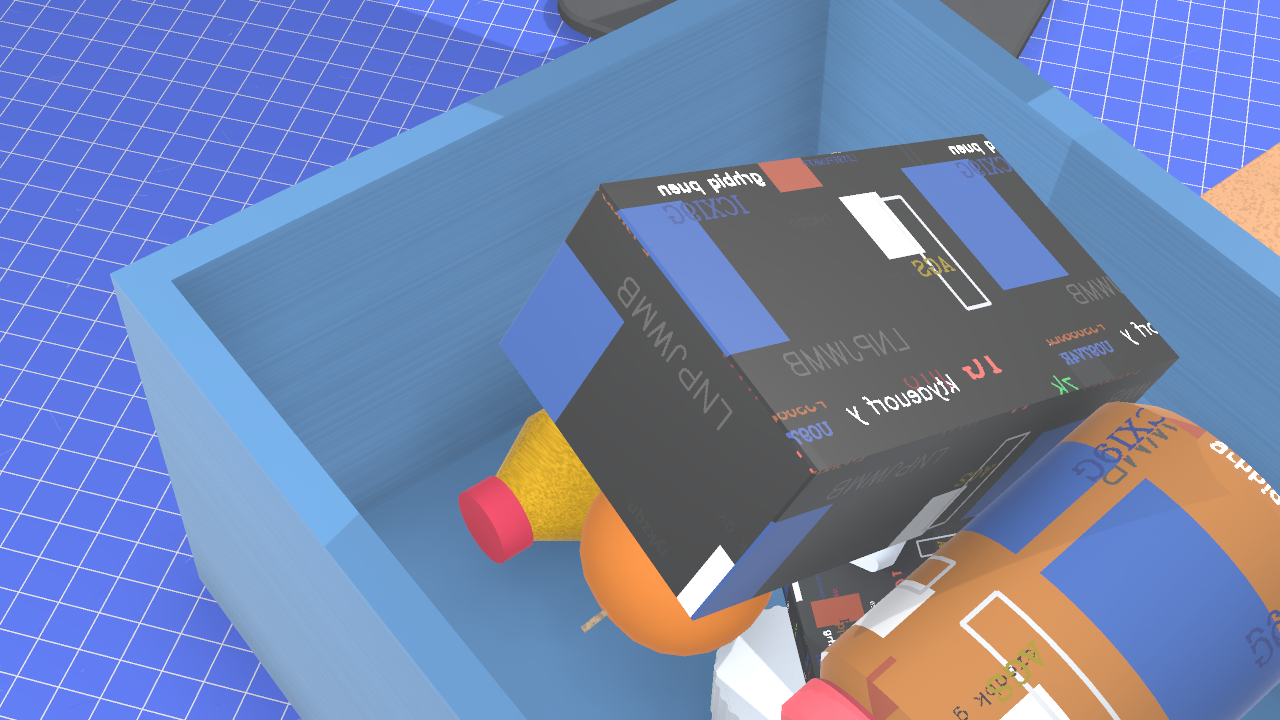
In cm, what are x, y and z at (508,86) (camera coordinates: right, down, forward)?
(-4.5, -9.4, 64.5)

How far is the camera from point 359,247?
63.1 cm

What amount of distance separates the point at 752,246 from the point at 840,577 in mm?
137

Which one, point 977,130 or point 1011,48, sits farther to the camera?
point 1011,48

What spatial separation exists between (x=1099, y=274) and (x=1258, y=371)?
0.073 metres

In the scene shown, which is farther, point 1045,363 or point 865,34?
point 865,34

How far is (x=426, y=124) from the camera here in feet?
2.073

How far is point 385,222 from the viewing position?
63.1 cm

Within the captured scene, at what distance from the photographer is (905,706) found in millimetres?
481

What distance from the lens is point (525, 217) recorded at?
0.677 m

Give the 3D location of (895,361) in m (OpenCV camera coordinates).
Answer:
(0.067, 0.000, 0.496)

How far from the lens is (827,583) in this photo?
23.22 inches

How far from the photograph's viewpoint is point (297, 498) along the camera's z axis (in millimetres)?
532

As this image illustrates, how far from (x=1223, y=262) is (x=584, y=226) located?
227 millimetres

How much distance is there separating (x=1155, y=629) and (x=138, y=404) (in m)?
0.447

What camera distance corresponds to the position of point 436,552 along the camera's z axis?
2.367ft
